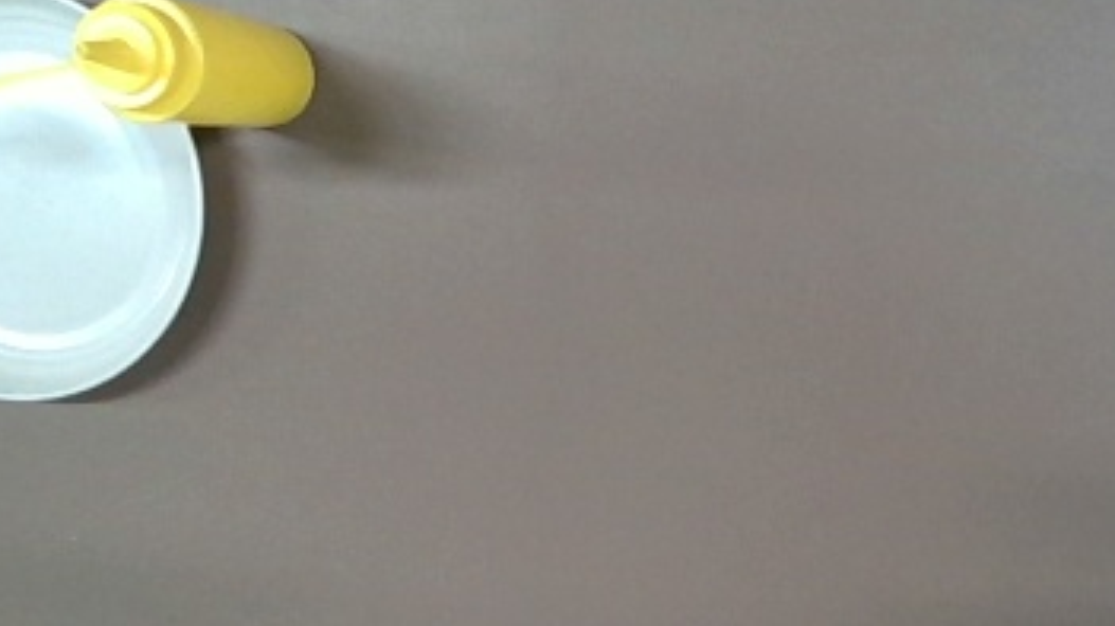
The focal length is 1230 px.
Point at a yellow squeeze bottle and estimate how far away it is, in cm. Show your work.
Location: (160, 58)
Endpoints: (179, 118), (208, 7)
Apparent size = √((208 - 179)² + (118 - 7)²) = 115 px
Actual size ≈ 4.5 cm
Distance from the camera = focal length × actual size / apparent size = 1230 × 4.5 / 115 = 48.1 cm
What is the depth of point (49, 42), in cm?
58.2
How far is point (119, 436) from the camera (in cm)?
62.8
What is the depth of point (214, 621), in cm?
64.3
